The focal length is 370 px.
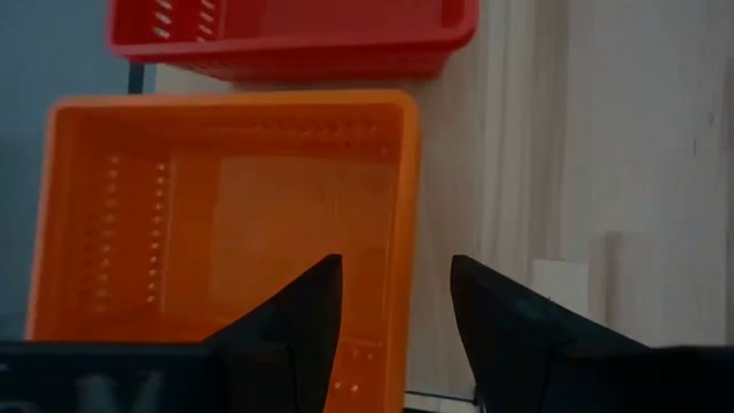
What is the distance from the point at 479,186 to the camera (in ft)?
1.043

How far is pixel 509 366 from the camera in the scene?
0.242ft

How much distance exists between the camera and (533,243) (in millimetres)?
306

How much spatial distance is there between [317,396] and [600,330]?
0.055m

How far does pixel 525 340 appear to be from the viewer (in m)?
0.068

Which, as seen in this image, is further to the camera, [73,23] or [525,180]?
[73,23]

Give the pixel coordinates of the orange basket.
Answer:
(231, 231)

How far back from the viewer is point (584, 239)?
0.977 feet

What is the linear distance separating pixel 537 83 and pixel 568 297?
17.9 cm

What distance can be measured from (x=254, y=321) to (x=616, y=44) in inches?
14.03

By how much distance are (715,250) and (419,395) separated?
263 millimetres

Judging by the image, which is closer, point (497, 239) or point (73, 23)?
point (497, 239)

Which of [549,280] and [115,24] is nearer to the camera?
[115,24]

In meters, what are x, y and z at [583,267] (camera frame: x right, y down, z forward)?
(0.172, 0.047, 0.297)

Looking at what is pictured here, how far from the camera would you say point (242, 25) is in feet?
0.712

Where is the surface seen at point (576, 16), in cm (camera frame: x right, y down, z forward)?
(17.2, -16.1, 30.6)

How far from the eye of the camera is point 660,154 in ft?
0.946

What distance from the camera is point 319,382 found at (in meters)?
0.077
